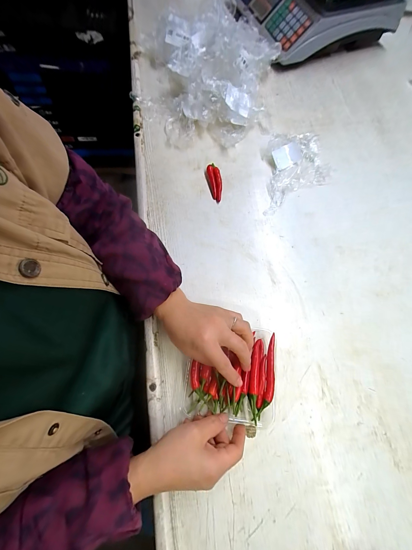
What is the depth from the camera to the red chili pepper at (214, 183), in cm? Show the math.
Opposite edges: (209, 164), (219, 203)
True span across the view ≈ 7.8 cm
Apparent span = √((219 − 209)² + (203 − 164)²) = 40 px
Focal length ≈ 230 px
Depth = focal length × true span ÷ apparent span = 230 × 7.8 ÷ 40 = 44.9 cm
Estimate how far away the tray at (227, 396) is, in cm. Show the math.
Opposite edges: (258, 329), (258, 427)
True span across the view ≈ 14.0 cm
Apparent span = 427 − 329 = 98 px
Depth = focal length × true span ÷ apparent span = 230 × 14.0 ÷ 98 = 32.9 cm
